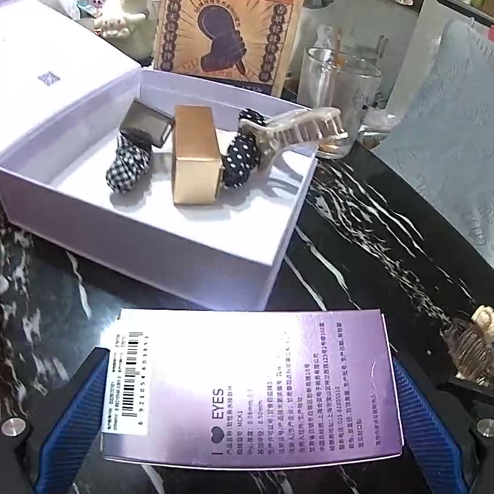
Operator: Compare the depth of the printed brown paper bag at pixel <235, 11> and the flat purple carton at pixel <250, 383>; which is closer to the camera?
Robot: flat purple carton
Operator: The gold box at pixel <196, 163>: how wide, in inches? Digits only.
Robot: 1.5
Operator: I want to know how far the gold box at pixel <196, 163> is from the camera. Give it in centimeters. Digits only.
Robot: 26.1
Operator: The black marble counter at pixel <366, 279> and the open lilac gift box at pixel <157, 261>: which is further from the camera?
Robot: black marble counter
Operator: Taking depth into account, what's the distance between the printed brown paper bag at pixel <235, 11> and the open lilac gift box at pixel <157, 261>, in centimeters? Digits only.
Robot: 28.6
